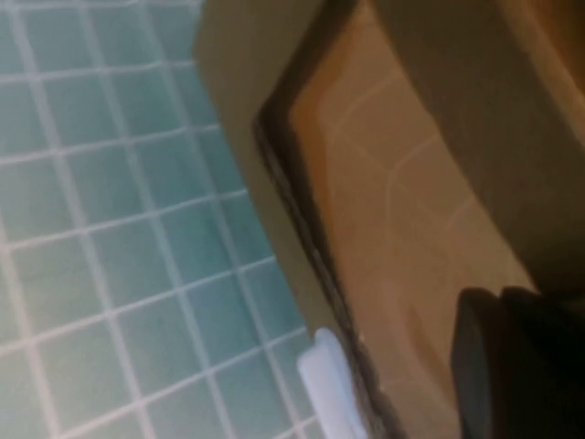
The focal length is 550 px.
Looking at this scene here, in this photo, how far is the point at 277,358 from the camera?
0.328 m

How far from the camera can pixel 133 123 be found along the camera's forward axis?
33.6cm

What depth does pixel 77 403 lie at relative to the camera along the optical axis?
0.269 meters

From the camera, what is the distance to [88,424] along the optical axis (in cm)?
26.8

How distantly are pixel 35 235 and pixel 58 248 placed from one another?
1.3cm

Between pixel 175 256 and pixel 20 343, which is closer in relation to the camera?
pixel 20 343

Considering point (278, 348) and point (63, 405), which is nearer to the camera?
point (63, 405)

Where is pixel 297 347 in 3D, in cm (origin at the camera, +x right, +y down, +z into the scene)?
(0.8, 7.1, 33.7)

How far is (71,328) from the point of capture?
0.280 m

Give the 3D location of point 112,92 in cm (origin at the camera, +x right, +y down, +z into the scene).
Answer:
(-10.4, -8.4, 33.7)

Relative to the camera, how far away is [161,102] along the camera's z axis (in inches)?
13.81

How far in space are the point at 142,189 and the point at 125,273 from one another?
0.172 feet

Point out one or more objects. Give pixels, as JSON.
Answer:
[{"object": "window", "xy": [393, 210]}]

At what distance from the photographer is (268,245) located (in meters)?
0.352

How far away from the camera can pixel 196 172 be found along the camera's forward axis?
34.6 cm

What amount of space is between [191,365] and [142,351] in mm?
28

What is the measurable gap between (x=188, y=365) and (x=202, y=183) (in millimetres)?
112
